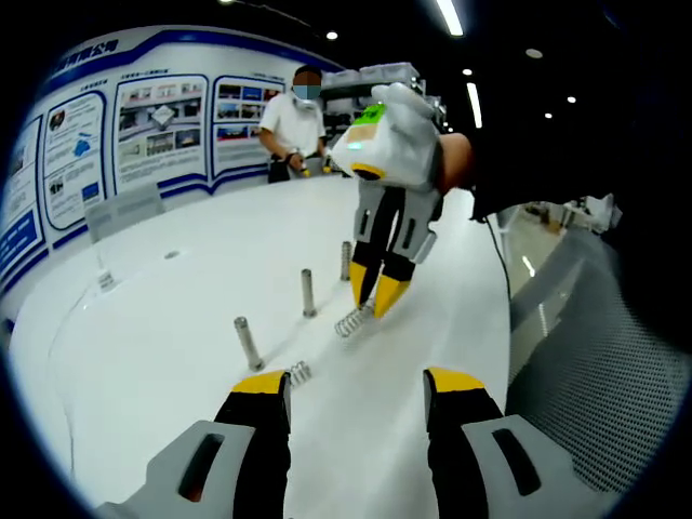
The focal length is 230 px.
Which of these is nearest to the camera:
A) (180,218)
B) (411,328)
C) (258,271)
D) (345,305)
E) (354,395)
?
(354,395)

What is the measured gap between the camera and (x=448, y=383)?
8.6 cm

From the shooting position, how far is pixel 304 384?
17.9 centimetres

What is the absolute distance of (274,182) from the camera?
1.478m

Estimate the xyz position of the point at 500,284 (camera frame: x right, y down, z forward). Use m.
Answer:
(0.256, 0.034, 0.338)

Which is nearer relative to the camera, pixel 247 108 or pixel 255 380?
pixel 255 380

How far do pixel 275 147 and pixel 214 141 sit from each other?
38.92 inches

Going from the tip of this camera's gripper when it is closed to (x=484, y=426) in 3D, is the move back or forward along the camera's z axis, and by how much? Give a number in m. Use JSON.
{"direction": "back", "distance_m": 0.064}

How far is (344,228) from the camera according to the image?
0.535 m

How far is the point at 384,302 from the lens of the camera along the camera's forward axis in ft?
0.674

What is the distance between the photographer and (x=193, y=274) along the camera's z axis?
325 millimetres

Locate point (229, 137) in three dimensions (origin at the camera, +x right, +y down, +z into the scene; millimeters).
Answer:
(-1249, -1296, 1824)

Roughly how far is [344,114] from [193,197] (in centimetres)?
185.1

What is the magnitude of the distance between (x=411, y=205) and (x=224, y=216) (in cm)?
63.2

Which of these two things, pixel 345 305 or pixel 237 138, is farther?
pixel 237 138

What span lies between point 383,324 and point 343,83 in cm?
283.2

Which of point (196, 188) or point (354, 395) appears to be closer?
point (354, 395)

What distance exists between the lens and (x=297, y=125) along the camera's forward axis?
4.586 ft

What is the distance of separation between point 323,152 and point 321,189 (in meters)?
0.800

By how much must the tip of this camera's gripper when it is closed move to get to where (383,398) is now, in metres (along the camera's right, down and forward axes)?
(0.023, 0.054, 0.054)

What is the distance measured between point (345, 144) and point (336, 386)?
0.640 ft

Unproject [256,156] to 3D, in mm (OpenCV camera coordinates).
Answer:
(-1070, -1218, 2195)

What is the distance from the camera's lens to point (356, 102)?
2870mm

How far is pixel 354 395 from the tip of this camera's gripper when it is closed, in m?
0.077

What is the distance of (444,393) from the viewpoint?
0.262 ft

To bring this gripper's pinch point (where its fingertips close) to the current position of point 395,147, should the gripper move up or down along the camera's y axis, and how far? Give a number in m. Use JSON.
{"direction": "up", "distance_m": 0.136}

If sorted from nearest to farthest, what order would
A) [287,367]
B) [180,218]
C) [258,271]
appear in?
1. [287,367]
2. [258,271]
3. [180,218]
